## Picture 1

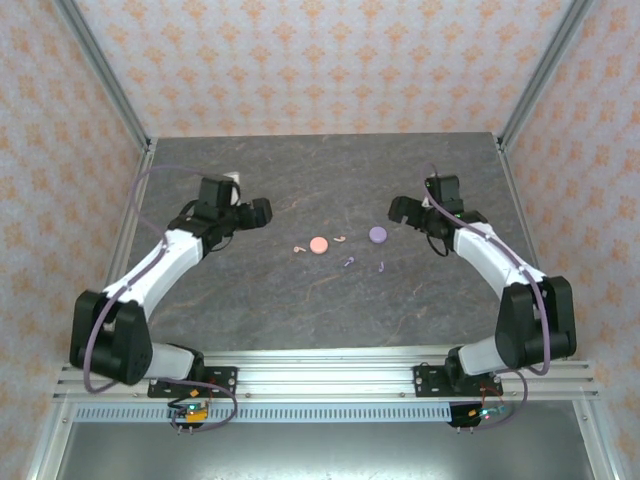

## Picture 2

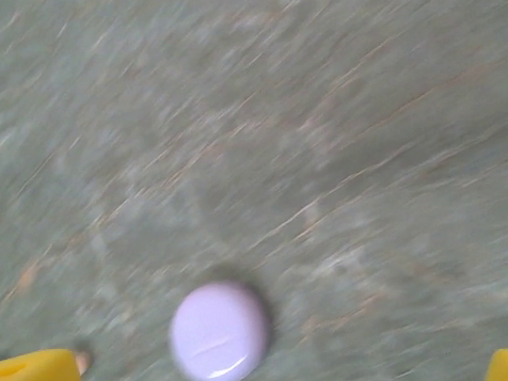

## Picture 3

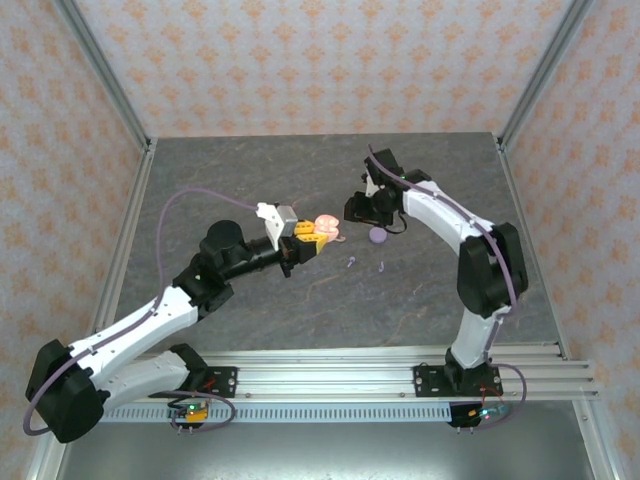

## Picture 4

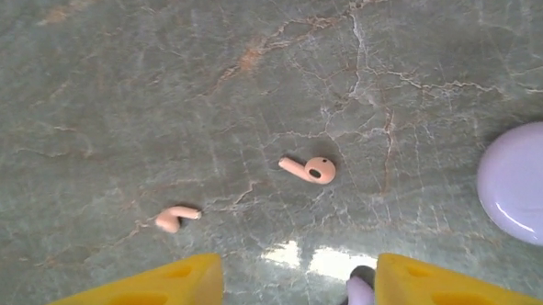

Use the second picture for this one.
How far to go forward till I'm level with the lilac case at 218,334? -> 0.084 m
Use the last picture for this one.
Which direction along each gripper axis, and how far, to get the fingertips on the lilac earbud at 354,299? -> Right by 0.029 m, down by 0.086 m and forward by 0.061 m
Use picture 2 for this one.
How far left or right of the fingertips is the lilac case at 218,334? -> Left by 0.030 m
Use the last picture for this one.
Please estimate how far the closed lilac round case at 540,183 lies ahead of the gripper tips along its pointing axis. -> 0.045 m
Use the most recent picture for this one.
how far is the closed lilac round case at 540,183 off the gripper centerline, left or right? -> Right by 0.092 m
